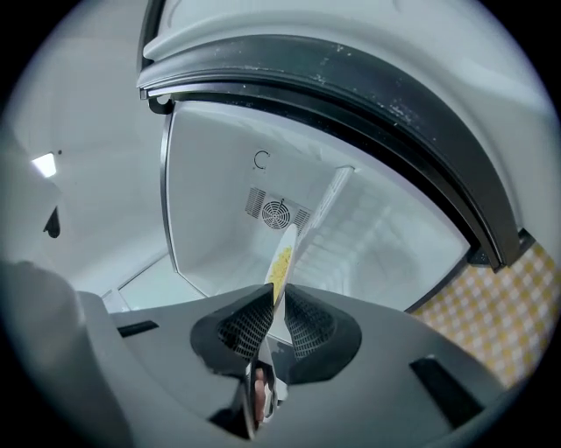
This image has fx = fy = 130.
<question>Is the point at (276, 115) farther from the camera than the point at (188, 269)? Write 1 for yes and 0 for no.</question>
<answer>0</answer>
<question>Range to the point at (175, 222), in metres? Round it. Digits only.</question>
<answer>0.22</answer>
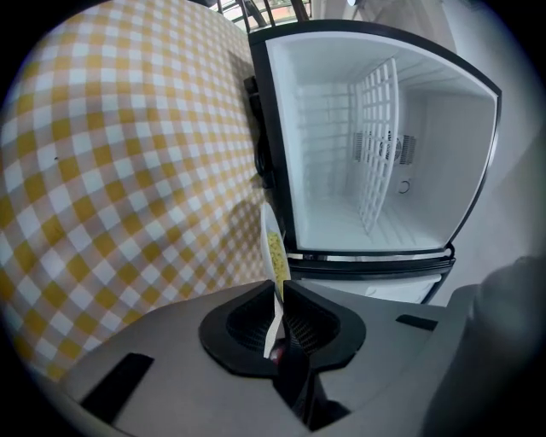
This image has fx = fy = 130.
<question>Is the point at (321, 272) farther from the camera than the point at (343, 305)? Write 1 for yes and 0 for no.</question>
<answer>1</answer>
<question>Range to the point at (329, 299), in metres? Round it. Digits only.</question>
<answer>0.07</answer>
